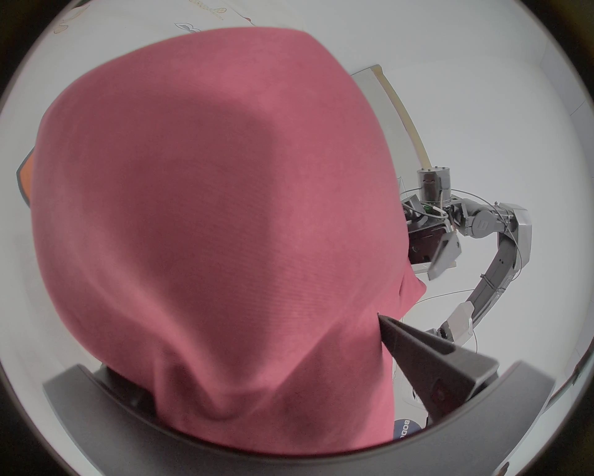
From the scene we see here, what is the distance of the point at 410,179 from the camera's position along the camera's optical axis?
0.79m

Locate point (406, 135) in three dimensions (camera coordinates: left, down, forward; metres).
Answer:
(-0.667, -0.627, 0.750)

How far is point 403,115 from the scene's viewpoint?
757 millimetres

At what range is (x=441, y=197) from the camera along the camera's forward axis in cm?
19.5

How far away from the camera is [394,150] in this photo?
31.66 inches

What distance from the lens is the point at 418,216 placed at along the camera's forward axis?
0.642 feet

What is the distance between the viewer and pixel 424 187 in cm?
20.6

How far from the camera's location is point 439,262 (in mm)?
122

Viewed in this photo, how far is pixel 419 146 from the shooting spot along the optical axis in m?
0.76

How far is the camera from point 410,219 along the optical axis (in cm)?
20.4
